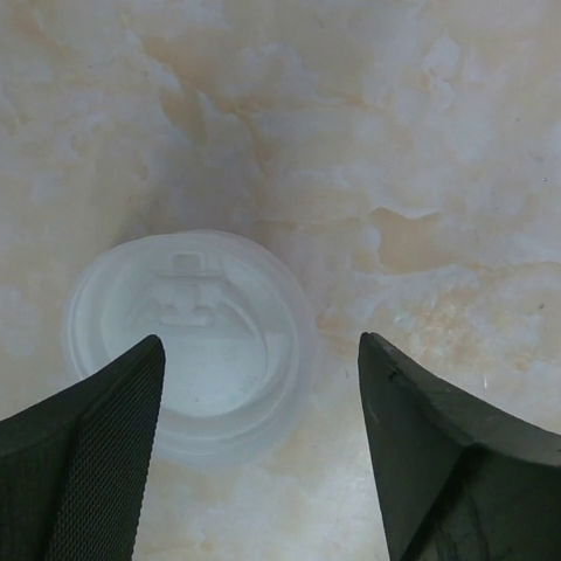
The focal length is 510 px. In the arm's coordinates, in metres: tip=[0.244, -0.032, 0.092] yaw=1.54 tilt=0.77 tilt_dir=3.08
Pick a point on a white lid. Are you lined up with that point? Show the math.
White lid: pixel (192, 286)
Going straight down, the gripper lands at: (257, 325)
Offset right in the image ≈ -0.023 m
Offset up in the image ≈ 0.014 m
Image right, in the arm's axes = (cos(yaw), sin(yaw)) = (cos(1.54), sin(1.54)) = (0.031, 1.000)
Image up, in the arm's axes = (-sin(yaw), cos(yaw)) = (-1.000, 0.031)
Move = offset right · image right + offset up · image up = -0.023 · (0.031, 1.000) + 0.014 · (-1.000, 0.031) = (-0.015, -0.023) m
New position = tip + move = (0.244, -0.032) + (-0.015, -0.023) = (0.229, -0.055) m
Length of the move = √((-0.015)² + (-0.023)²) = 0.027 m
Lined up (within 0.02 m)? 0.027 ≥ 0.02, so no
